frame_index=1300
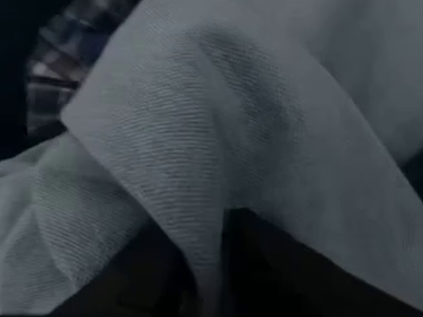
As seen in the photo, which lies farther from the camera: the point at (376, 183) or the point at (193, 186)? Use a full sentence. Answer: Seen from the camera, of the point at (376, 183) and the point at (193, 186) the further one is the point at (376, 183).
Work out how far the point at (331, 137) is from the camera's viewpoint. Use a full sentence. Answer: The estimated depth of the point at (331, 137) from the camera is 10.2 cm.
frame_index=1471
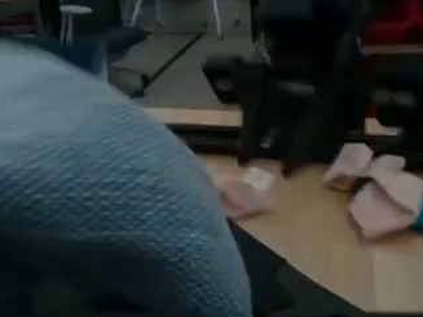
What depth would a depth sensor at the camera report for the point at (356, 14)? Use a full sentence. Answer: The camera sees the point at (356, 14) at a depth of 33.3 cm.
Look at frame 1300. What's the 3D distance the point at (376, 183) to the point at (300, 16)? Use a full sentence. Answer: Taking depth into account, the point at (376, 183) and the point at (300, 16) are 5.0 cm apart.
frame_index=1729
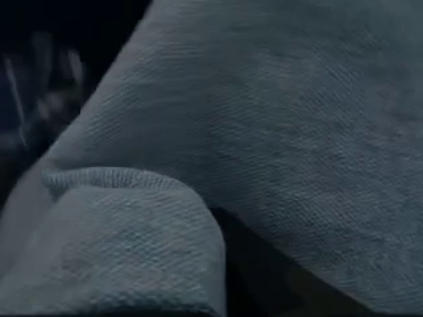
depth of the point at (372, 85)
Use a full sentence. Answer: From the look of it, the point at (372, 85) is 14.8 cm from the camera.
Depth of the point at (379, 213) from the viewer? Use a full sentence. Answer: The image puts the point at (379, 213) at a depth of 13.6 cm.
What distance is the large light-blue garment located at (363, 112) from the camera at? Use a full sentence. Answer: The large light-blue garment located at (363, 112) has a depth from the camera of 14.4 cm.
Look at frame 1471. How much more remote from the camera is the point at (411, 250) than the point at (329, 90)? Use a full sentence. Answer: Compared with the point at (329, 90), the point at (411, 250) is farther from the lens by 16.5 cm.
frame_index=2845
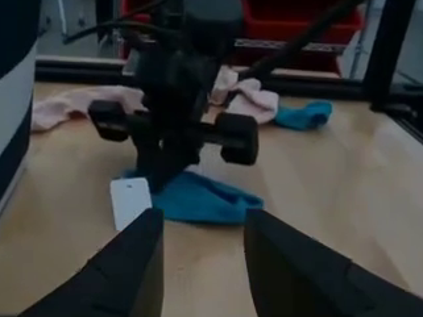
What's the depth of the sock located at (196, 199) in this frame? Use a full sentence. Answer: Seen from the camera, the sock located at (196, 199) lies at a depth of 41.5 cm.
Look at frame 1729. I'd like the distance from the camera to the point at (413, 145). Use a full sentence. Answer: Relative to the camera, the point at (413, 145) sits at a depth of 15.0 cm.
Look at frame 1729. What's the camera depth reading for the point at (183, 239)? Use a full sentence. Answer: The distance between the camera and the point at (183, 239) comes out to 7.3 cm.
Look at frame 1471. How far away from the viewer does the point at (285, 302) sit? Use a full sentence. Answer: Relative to the camera, the point at (285, 302) sits at a depth of 6.3 cm.
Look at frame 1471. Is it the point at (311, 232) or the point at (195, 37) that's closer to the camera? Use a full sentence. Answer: Checking the point at (311, 232) against the point at (195, 37), the one with less depth is the point at (311, 232).
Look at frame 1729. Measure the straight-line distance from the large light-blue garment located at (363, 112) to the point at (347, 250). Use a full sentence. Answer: The distance of the large light-blue garment located at (363, 112) from the point at (347, 250) is about 4.6 cm.
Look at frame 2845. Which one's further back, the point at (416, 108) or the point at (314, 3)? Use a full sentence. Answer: Comparing how far the point at (416, 108) and the point at (314, 3) are from the camera, the farther is the point at (314, 3).
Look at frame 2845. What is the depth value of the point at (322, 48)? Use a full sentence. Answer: Looking through the camera, the point at (322, 48) is about 226.8 cm away.
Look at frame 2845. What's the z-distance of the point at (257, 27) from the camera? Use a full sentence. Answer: The camera sees the point at (257, 27) at a depth of 210.3 cm.
